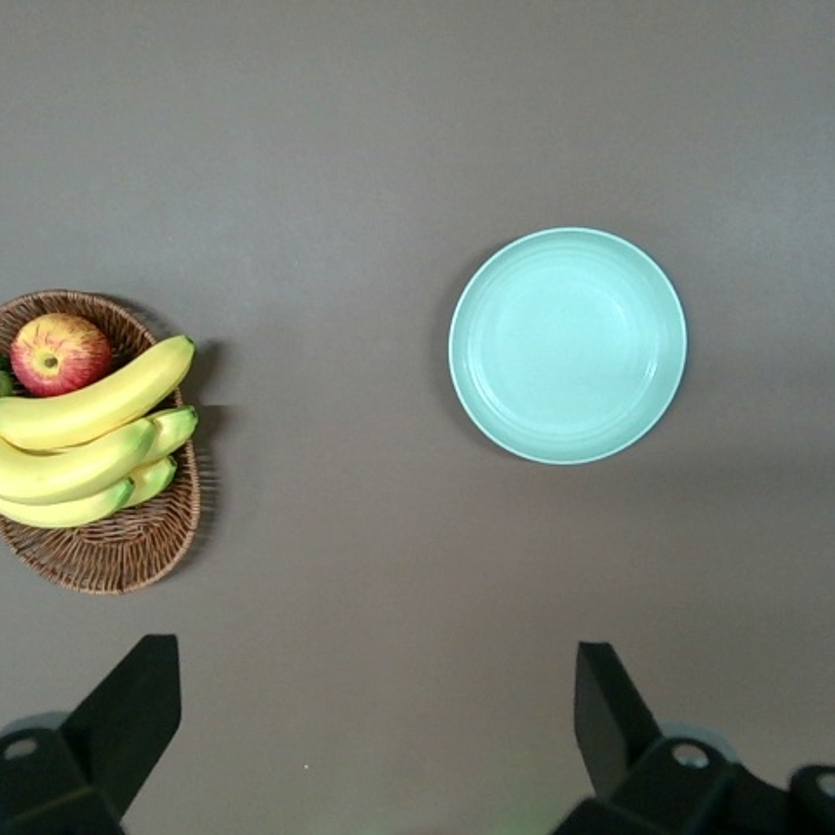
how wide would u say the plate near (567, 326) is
Approx. 7.8 inches
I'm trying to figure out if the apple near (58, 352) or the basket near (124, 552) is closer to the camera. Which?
The apple
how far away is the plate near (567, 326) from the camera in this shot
Approx. 23.0 inches
